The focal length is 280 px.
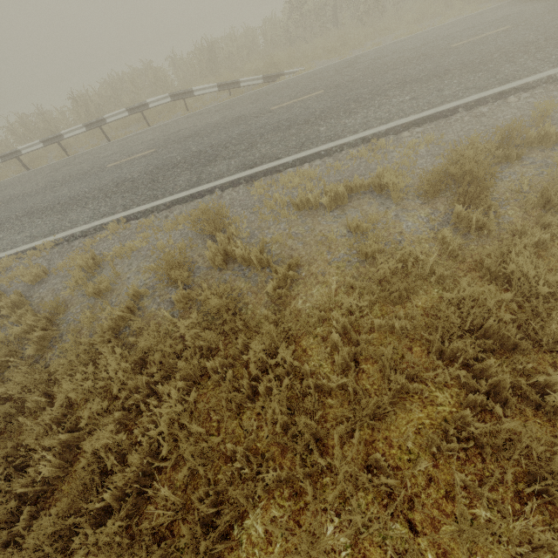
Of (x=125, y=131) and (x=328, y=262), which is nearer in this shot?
(x=328, y=262)

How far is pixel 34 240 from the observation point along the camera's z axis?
7.26 metres

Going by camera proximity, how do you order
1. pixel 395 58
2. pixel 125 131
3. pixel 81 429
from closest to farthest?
pixel 81 429 → pixel 395 58 → pixel 125 131

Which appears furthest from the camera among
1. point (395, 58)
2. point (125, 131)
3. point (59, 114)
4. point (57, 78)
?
point (57, 78)

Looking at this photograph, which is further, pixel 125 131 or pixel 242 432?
pixel 125 131

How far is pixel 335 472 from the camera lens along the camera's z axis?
2.58m

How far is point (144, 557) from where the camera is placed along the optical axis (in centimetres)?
232

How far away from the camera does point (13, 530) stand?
2.85 meters

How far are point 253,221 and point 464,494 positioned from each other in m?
4.83

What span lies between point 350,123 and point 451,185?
146 inches

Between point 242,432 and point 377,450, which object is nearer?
point 377,450

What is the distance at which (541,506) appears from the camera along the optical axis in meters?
2.22

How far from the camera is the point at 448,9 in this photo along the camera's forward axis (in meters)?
13.3

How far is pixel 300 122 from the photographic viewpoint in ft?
25.4

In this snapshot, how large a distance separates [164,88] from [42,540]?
764 inches

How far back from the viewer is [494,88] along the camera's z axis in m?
6.34

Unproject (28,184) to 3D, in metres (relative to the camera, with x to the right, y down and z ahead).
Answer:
(-9.50, -3.59, 10.58)

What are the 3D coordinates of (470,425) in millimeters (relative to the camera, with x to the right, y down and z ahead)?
(1732, 1322, 2525)

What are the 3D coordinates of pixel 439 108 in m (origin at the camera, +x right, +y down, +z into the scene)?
(3.68, -3.90, 6.38)

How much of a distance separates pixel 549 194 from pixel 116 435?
21.3 feet

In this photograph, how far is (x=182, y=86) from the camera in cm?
1655

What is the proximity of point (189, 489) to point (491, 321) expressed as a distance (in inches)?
142
